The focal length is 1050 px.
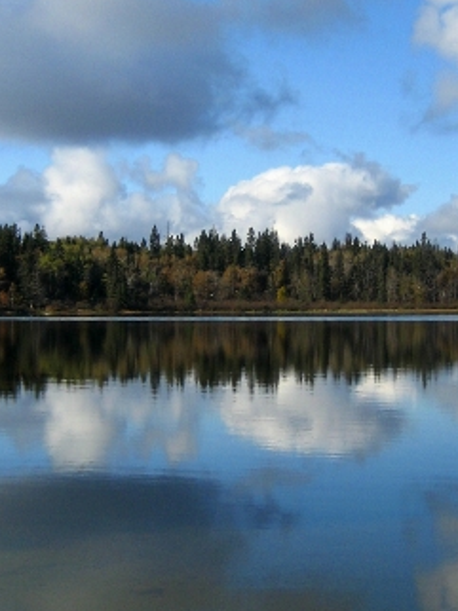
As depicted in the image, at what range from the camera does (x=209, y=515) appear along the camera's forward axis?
1626 cm

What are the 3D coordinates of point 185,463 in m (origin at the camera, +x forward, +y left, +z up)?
(20.56, 0.85, -3.08)

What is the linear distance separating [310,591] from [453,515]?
4.68 m

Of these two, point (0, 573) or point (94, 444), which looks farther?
point (94, 444)

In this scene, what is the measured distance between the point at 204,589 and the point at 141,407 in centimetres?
1712

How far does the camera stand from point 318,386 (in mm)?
36056

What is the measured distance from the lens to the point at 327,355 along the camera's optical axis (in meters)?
52.8

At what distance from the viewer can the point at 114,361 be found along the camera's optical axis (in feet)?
159

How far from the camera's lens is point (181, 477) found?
19390 mm

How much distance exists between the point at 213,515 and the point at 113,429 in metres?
9.15

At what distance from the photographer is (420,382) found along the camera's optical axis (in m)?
37.6

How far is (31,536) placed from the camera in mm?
14870

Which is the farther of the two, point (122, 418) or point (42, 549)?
point (122, 418)

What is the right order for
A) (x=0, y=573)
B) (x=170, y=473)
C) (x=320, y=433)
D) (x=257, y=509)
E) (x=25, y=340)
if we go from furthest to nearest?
(x=25, y=340) → (x=320, y=433) → (x=170, y=473) → (x=257, y=509) → (x=0, y=573)

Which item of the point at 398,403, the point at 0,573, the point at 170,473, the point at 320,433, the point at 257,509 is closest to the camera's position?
the point at 0,573

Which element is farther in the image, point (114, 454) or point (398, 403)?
point (398, 403)

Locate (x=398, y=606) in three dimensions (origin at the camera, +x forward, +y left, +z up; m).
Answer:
(11.81, -1.86, -3.32)

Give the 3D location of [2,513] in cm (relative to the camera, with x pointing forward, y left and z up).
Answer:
(1633, 349, -321)

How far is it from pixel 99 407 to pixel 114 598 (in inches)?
690

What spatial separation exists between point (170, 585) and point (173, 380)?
2529 centimetres

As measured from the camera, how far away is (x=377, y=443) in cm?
2318

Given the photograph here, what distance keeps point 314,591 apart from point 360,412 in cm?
1636

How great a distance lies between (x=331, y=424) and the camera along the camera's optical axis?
26106mm
